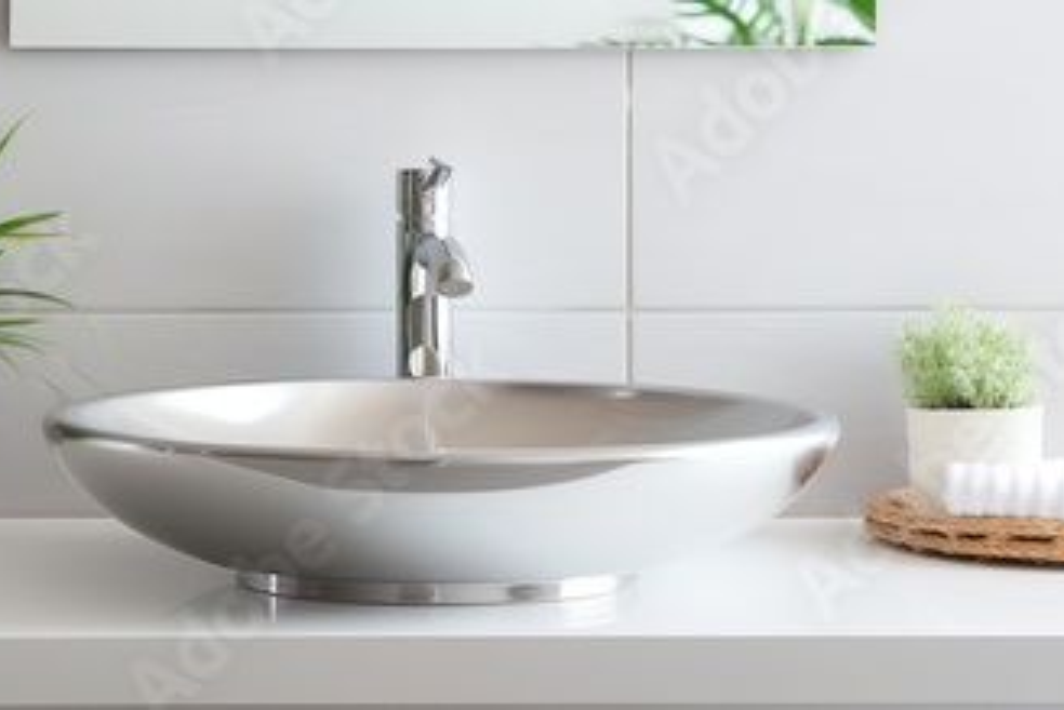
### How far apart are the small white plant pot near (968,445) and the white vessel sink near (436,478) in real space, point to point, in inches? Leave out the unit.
18.9

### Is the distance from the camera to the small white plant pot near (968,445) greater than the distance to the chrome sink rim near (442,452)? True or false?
true

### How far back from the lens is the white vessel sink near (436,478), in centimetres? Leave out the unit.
150.4

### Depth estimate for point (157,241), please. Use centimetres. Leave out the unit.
192.3

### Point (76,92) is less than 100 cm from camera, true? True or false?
false

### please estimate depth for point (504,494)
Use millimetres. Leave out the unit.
1510

